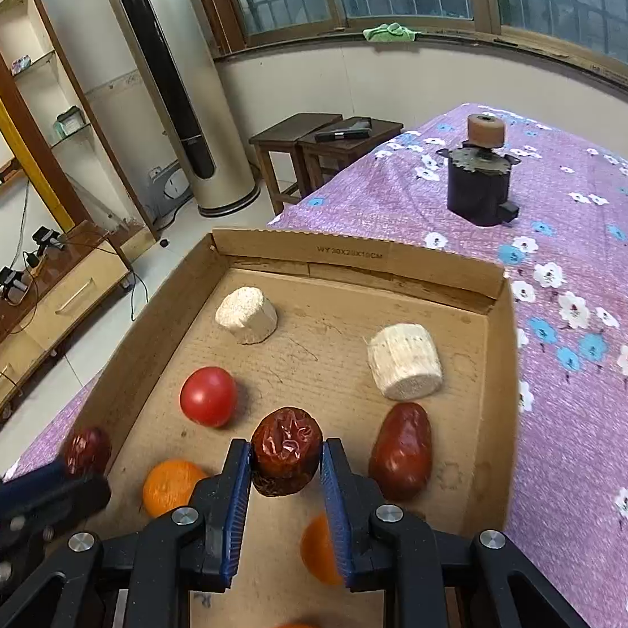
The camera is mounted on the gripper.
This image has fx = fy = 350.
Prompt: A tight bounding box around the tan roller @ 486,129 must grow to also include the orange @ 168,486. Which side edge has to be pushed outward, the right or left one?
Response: left

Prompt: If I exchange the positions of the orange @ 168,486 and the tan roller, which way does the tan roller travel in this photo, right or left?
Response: left

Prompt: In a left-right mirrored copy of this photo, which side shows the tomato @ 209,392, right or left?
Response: right

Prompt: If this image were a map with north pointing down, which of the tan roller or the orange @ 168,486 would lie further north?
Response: the orange

